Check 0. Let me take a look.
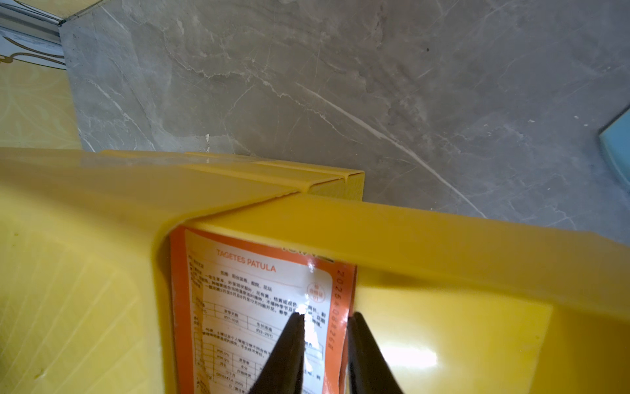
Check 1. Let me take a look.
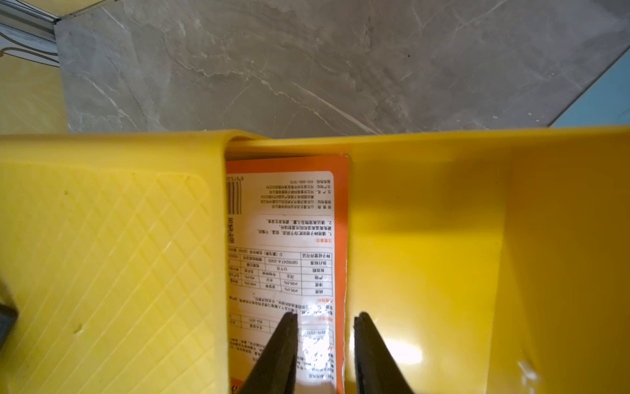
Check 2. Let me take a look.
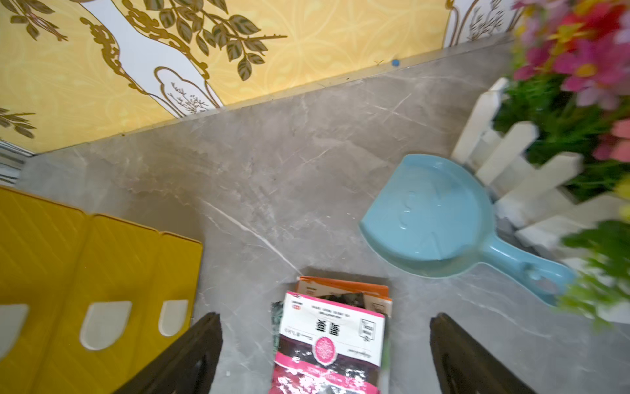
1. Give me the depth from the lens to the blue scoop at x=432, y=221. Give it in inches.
11.0
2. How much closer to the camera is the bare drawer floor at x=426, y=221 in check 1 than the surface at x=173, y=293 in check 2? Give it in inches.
6.0
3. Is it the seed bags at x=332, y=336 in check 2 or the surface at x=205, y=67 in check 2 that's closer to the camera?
seed bags at x=332, y=336 in check 2
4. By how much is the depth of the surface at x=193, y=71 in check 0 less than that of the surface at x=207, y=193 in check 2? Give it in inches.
2.0
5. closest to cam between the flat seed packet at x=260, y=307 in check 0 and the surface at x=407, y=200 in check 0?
flat seed packet at x=260, y=307 in check 0
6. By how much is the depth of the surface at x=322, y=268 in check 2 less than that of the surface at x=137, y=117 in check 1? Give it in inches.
4.1
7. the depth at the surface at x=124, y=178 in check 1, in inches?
4.1
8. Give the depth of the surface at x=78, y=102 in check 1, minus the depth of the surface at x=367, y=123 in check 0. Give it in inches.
7.9
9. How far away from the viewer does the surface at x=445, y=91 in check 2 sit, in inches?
13.6
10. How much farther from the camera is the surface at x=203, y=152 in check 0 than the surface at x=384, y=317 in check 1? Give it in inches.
8.0
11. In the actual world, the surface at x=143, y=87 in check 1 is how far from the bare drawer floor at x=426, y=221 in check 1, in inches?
19.2
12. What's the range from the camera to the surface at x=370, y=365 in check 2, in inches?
8.6
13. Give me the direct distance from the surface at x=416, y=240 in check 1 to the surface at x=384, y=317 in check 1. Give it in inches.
2.0
